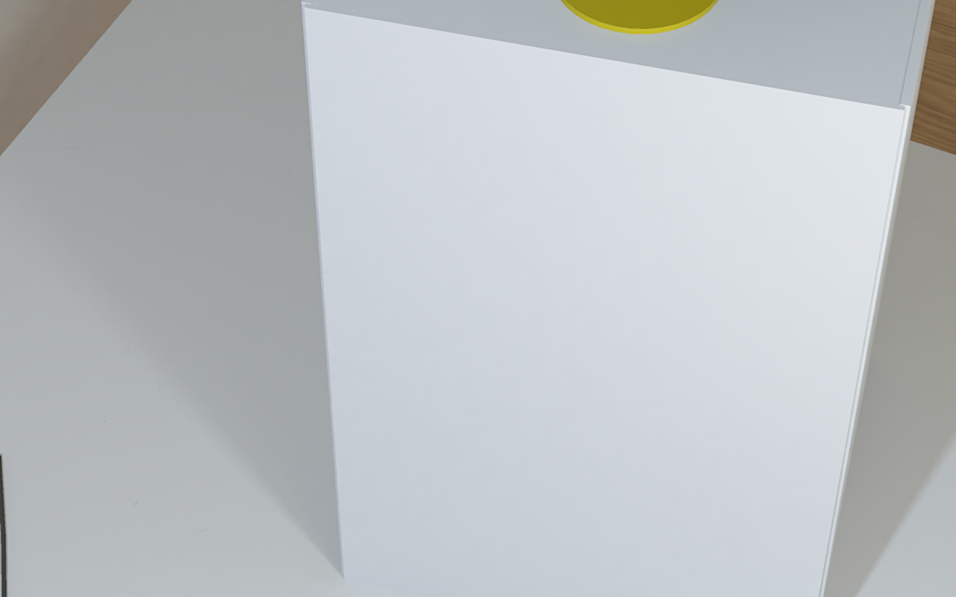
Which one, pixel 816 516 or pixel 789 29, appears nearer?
pixel 789 29

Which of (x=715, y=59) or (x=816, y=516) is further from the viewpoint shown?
(x=816, y=516)

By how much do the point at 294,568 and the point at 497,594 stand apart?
14.9 centimetres

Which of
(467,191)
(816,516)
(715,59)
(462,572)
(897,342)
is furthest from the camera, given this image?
(897,342)

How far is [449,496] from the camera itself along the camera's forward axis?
1693 millimetres

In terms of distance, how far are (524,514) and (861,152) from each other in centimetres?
42.7

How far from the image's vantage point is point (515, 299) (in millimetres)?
1527

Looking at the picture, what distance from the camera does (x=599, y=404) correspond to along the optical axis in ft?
5.19

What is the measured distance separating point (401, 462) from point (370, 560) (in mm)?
122

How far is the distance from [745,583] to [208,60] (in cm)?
72.4

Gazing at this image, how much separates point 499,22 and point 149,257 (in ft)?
2.24

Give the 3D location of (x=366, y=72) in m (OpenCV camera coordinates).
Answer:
(-0.062, -0.126, 1.414)

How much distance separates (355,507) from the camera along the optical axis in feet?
5.67

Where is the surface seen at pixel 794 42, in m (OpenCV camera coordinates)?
(0.170, -0.137, 1.370)

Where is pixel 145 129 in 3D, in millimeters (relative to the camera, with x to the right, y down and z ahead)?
(-272, -138, 2091)

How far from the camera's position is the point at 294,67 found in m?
2.14

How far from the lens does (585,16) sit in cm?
138.0

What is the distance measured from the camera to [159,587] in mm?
1794

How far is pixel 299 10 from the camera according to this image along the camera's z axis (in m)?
2.19

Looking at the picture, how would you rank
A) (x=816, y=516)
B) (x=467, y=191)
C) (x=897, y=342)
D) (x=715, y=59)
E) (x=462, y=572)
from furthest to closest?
(x=897, y=342), (x=462, y=572), (x=816, y=516), (x=467, y=191), (x=715, y=59)

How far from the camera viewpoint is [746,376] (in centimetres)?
152.7

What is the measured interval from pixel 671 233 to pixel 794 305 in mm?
85

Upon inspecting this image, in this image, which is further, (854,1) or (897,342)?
(897,342)
